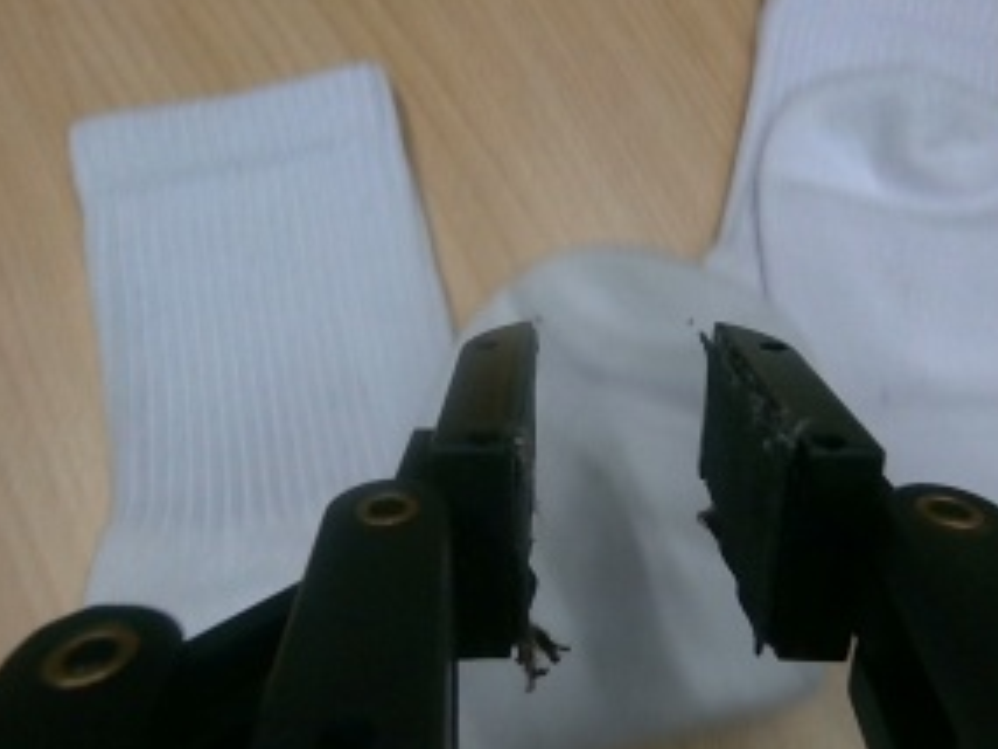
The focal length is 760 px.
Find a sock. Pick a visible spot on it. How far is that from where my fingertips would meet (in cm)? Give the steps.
Where the fingertips would meet: at (605, 400), depth ~ 11.2 cm
Sock: at (271, 309), depth ~ 16.0 cm
Ahead = object depth - fingertip depth = 16.0 - 11.2 = 4.8 cm
Right of the fingertips ~ -6.6 cm
Down from the fingertips ~ -1.6 cm
Distance = sqrt(ahead**2 + right**2 + down**2) = sqrt(4.8**2 + (-6.6)**2 + (-1.6)**2) = 8.3 cm
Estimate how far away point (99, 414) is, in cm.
15.2
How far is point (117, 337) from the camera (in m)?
0.156
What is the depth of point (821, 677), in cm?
14.6
